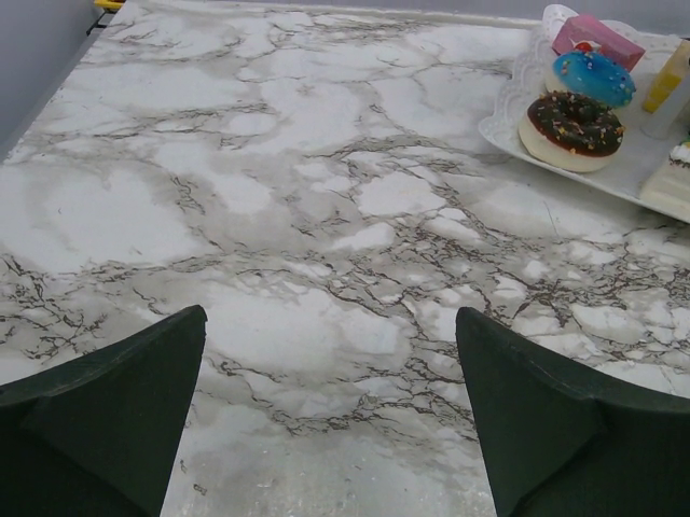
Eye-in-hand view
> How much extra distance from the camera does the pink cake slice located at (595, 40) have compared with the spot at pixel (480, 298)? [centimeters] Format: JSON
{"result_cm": 11.8}
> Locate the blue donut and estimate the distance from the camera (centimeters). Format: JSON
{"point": [593, 75], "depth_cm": 31.7}
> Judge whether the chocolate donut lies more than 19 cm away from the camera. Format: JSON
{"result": true}
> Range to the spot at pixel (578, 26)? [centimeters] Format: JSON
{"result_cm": 36.7}
